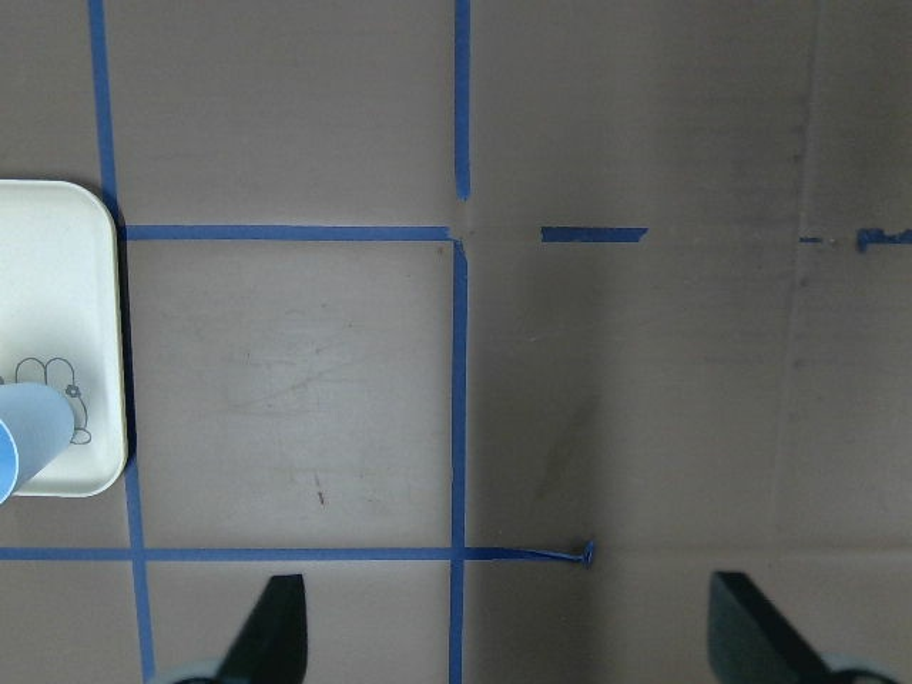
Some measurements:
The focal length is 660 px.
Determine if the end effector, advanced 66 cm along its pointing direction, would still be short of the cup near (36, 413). no
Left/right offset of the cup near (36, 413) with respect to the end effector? left: 29.1 cm
